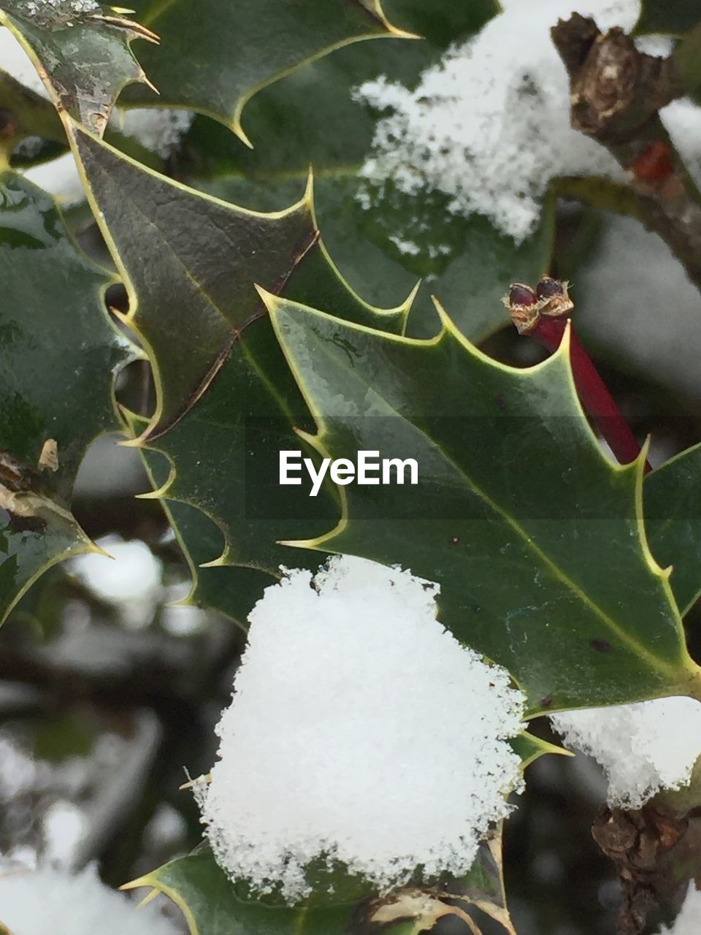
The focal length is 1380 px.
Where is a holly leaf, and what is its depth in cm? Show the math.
Position in the image: (220, 363)
Edge pixels: (182, 187), (246, 613)
Apparent size = √((246 - 182)² + (613 - 187)²) = 431 px
Real size ≈ 3.8 cm
Depth = focal length · real size / apparent size = 1380 · 3.8 / 431 = 12.2 cm
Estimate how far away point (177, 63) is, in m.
0.138
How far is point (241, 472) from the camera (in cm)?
12.7
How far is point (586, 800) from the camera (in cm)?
15.1
